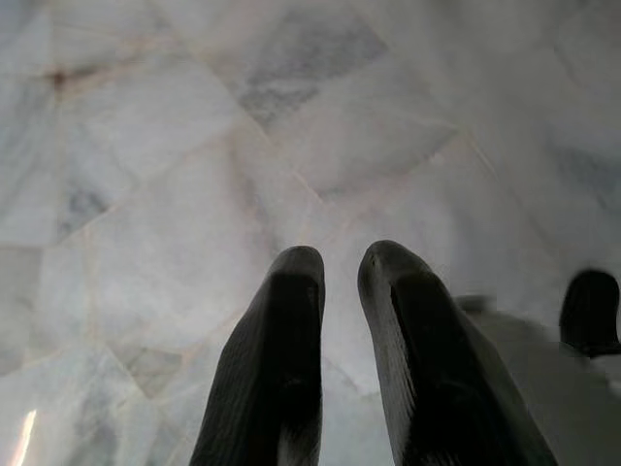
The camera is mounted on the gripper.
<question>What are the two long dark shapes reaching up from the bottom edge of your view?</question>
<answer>They look like the two fingers of my own gripper.</answer>
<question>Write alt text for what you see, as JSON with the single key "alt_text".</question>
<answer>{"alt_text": "Two dark gripper fingers pointing over a pale stone floor, with a small dark rounded object at the right edge."}</answer>
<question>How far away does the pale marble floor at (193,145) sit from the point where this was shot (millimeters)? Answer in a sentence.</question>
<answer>The distance between the lens and the pale marble floor at (193,145) is 705 mm.</answer>
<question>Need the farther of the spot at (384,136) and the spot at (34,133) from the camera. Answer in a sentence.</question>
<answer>Given the spot at (384,136) and the spot at (34,133), the farther one from the lens is the spot at (34,133).</answer>
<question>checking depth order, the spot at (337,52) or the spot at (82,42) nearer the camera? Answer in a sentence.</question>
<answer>Looking at the spot at (337,52) and the spot at (82,42), what sits nearer the lens is the spot at (337,52).</answer>
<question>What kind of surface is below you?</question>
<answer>Below me is a pale, grey-veined marble floor made of irregular pieces.</answer>
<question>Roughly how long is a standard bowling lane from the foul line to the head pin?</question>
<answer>About 18 metres (60 feet)</answer>
